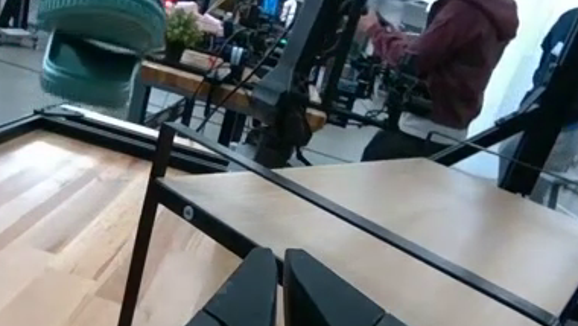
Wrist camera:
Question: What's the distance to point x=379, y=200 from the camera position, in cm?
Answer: 39.4

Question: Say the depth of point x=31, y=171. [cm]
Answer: 59.6

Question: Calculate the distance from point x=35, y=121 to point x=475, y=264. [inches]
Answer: 26.5

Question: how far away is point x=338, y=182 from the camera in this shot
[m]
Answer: 0.409

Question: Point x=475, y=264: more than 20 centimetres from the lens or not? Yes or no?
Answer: Yes.

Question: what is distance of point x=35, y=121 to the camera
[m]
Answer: 0.734

